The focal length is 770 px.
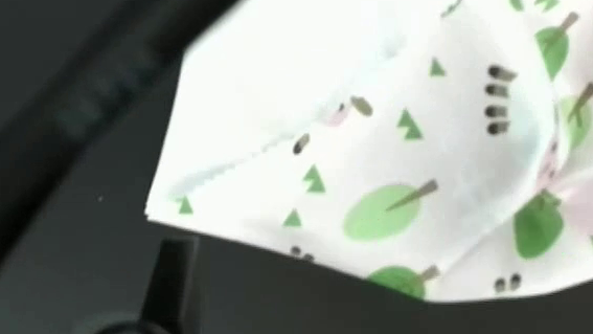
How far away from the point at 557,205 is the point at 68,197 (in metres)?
0.135

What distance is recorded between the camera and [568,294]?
236mm

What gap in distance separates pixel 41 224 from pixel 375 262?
10.4 centimetres

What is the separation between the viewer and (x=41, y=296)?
240mm

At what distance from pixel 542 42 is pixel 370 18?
1.75 inches

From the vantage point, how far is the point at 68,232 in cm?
22.8

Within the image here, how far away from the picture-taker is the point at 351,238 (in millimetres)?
191

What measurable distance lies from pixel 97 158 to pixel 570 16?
13.1cm

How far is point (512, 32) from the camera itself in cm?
17.2

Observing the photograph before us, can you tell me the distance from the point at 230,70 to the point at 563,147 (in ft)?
0.292

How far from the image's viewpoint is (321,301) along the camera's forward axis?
239 mm

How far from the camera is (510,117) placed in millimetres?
174

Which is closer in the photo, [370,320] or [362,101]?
[362,101]

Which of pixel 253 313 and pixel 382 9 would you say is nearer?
pixel 382 9

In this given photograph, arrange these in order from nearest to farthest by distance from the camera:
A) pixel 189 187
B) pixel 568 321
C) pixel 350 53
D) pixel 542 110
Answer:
pixel 542 110 < pixel 350 53 < pixel 189 187 < pixel 568 321

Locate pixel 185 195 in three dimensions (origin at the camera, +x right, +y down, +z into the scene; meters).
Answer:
(-0.032, 0.008, 0.219)

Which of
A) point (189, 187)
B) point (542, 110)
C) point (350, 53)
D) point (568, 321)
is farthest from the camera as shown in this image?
point (568, 321)

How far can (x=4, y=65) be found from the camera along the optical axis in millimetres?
204

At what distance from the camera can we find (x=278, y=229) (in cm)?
21.0

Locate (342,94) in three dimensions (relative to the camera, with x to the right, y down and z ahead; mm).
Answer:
(12, -19, 199)

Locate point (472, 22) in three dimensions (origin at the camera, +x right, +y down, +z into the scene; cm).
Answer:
(4.1, -3.3, 18.1)

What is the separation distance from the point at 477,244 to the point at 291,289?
0.073 meters

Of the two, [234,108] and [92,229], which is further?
[92,229]
